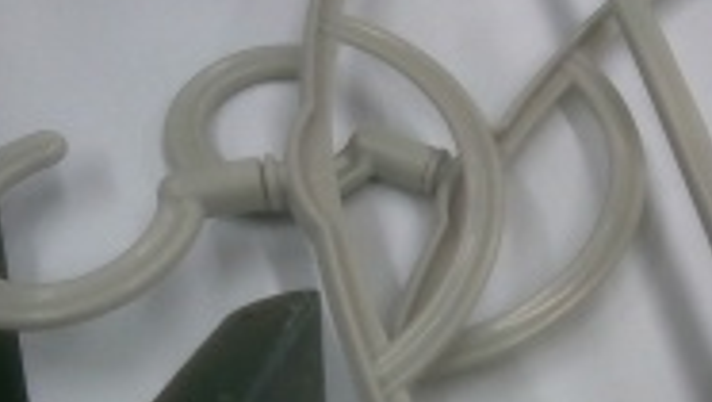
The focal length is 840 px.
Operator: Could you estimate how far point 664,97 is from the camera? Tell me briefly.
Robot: Point 664,97 sits 249 millimeters from the camera.
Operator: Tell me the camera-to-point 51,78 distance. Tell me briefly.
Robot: In this image, the depth of point 51,78 is roughly 265 millimeters.
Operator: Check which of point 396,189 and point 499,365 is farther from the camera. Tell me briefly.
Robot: Between point 396,189 and point 499,365, the one lying at greater depth is point 396,189.
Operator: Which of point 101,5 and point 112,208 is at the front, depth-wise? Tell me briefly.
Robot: Comparing how far point 101,5 and point 112,208 are from the camera, the nearer is point 112,208.
